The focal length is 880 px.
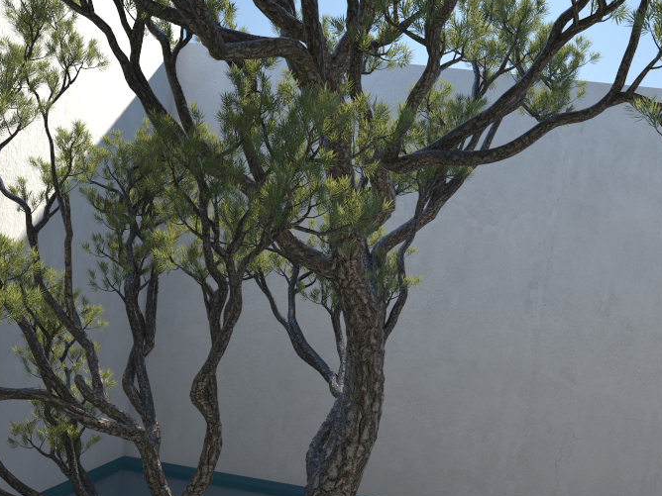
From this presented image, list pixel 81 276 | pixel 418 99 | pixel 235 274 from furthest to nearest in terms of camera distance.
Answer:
pixel 81 276, pixel 235 274, pixel 418 99

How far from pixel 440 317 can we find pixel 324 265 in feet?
9.63

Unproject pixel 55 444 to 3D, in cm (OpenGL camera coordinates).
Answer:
(-91, -65, -284)

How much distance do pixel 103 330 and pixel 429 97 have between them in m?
2.80

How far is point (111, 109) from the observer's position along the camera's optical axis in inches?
192

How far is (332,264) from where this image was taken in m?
2.68

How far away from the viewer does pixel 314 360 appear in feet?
10.1

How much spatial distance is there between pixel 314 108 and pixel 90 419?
4.06 feet

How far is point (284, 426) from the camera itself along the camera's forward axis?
5.57 meters

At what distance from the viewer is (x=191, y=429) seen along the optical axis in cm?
565

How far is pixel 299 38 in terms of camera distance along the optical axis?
239 centimetres

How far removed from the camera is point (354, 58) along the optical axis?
224cm

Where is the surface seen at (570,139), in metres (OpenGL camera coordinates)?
(1.46, 0.66, -5.49)

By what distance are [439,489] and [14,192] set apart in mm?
3505

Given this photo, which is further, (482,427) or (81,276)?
(482,427)

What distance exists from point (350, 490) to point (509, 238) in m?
3.22

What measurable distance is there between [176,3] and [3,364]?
101 inches

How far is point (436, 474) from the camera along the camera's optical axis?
543 centimetres

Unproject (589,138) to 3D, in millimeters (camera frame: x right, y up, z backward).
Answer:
(1574, 665, -5474)

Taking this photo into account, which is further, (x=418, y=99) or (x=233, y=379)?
(x=233, y=379)

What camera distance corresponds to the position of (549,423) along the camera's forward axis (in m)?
5.37

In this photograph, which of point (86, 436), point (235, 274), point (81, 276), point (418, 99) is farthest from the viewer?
point (86, 436)

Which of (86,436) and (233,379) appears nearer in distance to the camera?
(86,436)
